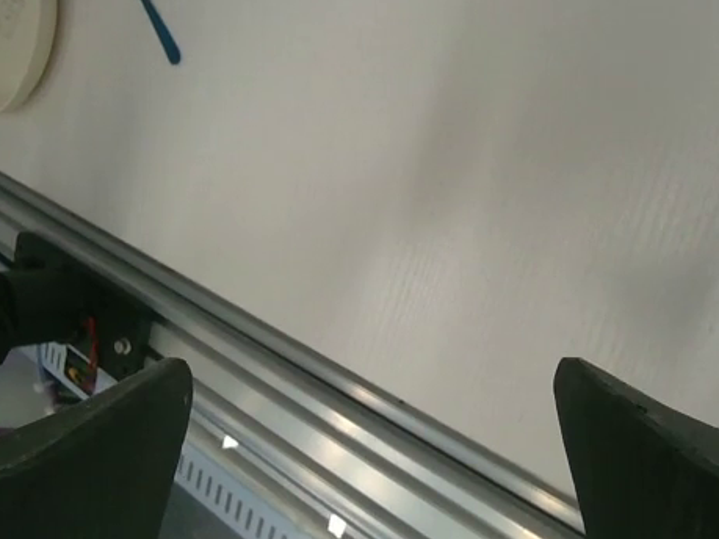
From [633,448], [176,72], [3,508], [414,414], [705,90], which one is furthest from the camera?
[176,72]

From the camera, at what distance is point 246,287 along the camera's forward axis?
427 millimetres

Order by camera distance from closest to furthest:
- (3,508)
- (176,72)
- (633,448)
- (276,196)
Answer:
(3,508) < (633,448) < (276,196) < (176,72)

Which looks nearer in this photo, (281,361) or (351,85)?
(351,85)

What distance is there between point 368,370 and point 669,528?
28.5cm

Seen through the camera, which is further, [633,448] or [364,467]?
[364,467]

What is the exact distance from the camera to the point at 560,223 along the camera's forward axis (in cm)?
29.3

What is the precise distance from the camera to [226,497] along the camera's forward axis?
1.483 feet

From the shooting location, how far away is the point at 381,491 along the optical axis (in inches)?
14.53

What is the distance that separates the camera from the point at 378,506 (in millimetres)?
372

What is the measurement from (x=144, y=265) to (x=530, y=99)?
330 mm

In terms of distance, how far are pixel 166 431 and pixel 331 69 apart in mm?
282

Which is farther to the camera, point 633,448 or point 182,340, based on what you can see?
point 182,340

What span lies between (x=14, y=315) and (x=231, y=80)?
251 millimetres

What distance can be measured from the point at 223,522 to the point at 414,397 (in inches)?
8.08

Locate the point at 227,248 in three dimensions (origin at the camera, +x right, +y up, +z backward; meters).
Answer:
(-0.092, 0.015, -0.434)

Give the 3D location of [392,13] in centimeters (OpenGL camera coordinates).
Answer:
(1.8, 14.2, -34.1)

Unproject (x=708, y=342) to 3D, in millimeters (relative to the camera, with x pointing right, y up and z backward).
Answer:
(152, -32, -258)

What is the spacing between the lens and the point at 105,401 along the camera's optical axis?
0.362 feet

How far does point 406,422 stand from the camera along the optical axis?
0.358m

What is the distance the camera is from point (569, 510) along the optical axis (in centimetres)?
30.2

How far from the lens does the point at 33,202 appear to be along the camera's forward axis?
1.933 ft

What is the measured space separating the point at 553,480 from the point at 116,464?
0.254 metres
